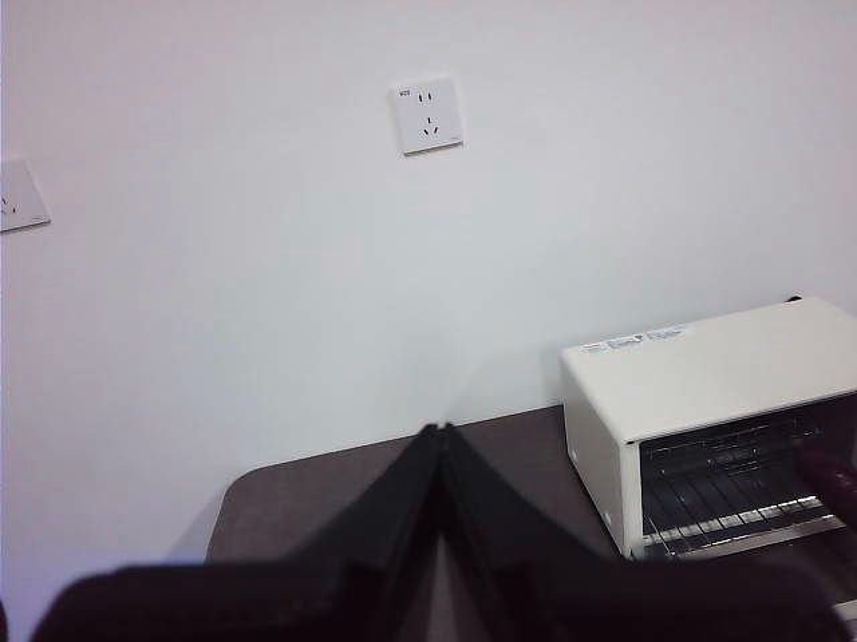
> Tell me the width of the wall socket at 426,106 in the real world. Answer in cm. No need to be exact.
8 cm
